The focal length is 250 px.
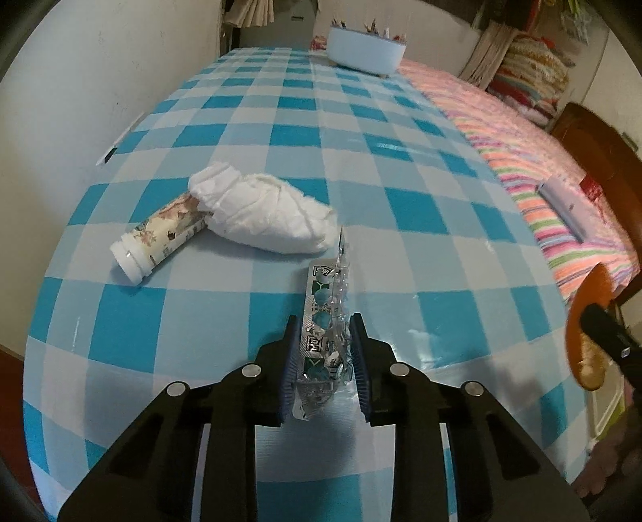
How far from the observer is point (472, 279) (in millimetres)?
183

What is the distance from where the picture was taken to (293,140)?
0.25 meters

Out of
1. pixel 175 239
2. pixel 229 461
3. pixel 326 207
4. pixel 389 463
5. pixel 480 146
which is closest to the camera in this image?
pixel 229 461

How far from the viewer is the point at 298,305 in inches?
5.84

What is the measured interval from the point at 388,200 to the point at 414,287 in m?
0.09

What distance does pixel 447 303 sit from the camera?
0.17 m

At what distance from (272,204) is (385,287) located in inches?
3.62

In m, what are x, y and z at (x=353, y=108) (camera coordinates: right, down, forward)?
(0.050, -0.239, 0.334)

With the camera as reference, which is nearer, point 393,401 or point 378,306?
point 393,401

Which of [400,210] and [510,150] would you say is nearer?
[400,210]

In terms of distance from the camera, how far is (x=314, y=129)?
272 millimetres

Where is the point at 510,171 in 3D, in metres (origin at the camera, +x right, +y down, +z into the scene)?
(0.365, -0.173, 0.355)

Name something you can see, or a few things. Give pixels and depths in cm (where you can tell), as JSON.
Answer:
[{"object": "empty blister pack", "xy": [328, 318], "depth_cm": 12.7}, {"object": "checked tablecloth", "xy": [249, 132], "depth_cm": 24.9}, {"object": "crumpled white tissue", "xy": [265, 213], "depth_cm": 14.0}, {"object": "small white bottle", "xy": [160, 237], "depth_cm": 12.8}, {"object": "pale blue tub", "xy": [364, 49]}]

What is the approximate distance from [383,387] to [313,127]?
0.29m

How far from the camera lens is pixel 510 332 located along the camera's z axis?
15.9 cm

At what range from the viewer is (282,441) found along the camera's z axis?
10.3 cm

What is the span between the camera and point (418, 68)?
78.2 cm

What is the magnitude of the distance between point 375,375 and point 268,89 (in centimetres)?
43.7
